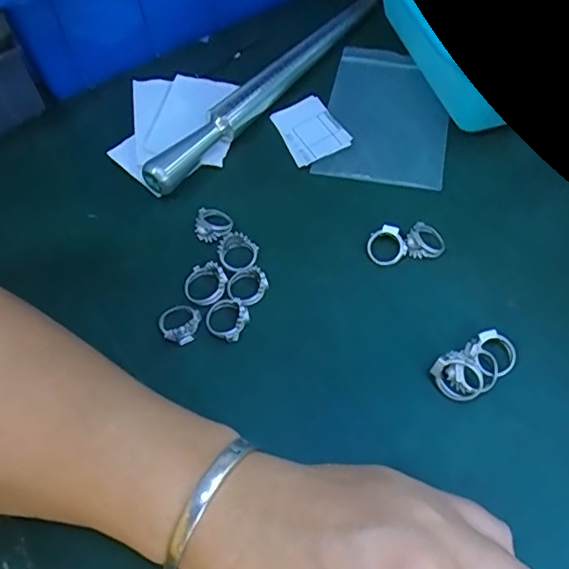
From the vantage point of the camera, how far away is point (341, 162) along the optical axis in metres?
0.35

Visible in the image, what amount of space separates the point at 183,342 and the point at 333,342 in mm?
78

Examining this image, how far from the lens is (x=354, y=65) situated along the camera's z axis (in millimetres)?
393

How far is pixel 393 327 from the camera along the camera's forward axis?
290 millimetres

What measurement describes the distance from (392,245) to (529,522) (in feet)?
0.49

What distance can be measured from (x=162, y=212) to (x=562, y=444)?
247 mm

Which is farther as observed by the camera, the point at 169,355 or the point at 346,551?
the point at 169,355

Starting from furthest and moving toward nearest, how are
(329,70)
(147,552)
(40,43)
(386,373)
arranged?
1. (329,70)
2. (40,43)
3. (386,373)
4. (147,552)

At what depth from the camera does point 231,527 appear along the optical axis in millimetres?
183

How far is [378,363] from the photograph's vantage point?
28.1 cm

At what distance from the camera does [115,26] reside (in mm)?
385

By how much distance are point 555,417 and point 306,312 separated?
0.13 metres

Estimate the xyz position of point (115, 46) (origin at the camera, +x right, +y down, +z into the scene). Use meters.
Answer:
(-0.120, -0.169, 0.397)

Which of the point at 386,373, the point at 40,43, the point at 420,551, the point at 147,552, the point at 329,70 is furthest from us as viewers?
the point at 329,70

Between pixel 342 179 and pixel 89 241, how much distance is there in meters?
0.16

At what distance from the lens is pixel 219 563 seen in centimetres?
17.9

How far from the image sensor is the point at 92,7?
0.36 metres

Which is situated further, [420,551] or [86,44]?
[86,44]

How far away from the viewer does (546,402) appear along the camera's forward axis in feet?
0.88

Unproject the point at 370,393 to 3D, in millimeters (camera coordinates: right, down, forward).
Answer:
(42, 54, 273)

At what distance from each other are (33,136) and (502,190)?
0.33m

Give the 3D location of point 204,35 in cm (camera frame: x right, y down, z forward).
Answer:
(-6.0, -18.6, 41.6)

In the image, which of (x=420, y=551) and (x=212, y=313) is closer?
(x=420, y=551)
